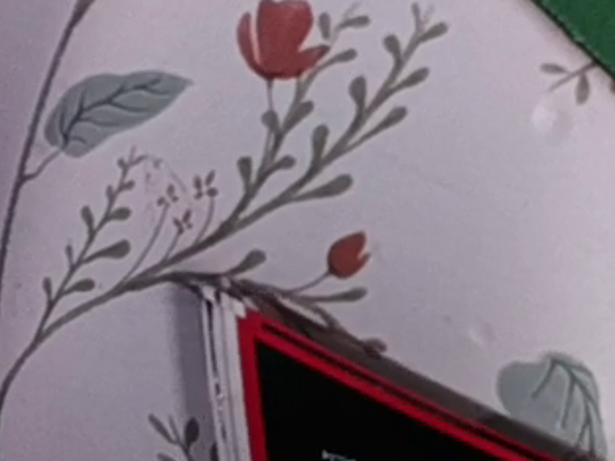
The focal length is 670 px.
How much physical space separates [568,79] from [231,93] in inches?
1.76

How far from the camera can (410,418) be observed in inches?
3.32

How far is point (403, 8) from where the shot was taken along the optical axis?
8.4cm

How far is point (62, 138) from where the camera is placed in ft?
0.311

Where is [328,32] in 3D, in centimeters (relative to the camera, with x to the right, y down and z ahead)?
(0.2, -2.6, 8.6)

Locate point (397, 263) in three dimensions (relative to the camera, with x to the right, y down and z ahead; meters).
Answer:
(0.012, 0.004, 0.087)

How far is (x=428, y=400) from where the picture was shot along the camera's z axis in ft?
0.282

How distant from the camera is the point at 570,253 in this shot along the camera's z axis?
8.3cm

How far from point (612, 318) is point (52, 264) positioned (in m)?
0.081

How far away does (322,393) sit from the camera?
86 millimetres

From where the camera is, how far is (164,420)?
0.315 ft

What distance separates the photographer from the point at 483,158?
0.276 feet

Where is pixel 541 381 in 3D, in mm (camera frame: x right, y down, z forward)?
(31, 20, 85)

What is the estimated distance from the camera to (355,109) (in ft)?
0.284

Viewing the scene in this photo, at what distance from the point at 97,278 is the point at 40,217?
0.043 feet

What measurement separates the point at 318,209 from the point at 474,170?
0.069ft

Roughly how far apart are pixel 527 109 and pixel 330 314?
0.038 meters
